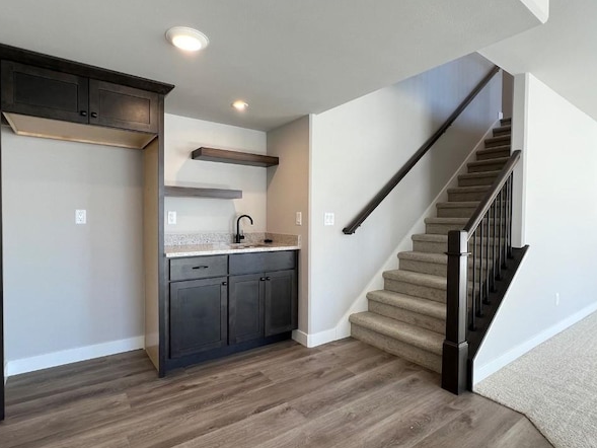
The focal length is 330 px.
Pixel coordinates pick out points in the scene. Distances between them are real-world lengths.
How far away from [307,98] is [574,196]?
9.87ft

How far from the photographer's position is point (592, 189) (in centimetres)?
388

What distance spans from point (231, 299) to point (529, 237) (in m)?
2.59

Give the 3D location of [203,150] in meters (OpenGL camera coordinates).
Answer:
(-0.85, 0.65, -2.92)

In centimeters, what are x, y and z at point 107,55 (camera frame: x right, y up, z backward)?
(-112, 99, -193)

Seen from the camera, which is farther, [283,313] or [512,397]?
[283,313]

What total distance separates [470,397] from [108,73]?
3210 mm

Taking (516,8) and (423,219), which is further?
(423,219)

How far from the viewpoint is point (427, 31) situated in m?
1.69

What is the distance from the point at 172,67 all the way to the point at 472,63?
4.37 meters

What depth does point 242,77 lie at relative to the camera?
7.38ft

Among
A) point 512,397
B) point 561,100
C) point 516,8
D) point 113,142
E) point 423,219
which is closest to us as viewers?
point 516,8

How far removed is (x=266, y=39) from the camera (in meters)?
1.77

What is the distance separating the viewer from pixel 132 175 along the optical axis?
2.89m

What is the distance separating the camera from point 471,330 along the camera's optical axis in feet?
8.26

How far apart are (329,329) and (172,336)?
57.5 inches

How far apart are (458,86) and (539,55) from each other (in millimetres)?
2030

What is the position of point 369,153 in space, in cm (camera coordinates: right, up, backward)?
(73, 73, -344)

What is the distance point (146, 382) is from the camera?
2.38m

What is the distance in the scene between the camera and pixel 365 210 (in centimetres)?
337

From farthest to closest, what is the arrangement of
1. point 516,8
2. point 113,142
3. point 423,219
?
point 423,219
point 113,142
point 516,8

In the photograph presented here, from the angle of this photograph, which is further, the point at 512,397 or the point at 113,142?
the point at 113,142

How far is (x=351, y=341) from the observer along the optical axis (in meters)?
3.23
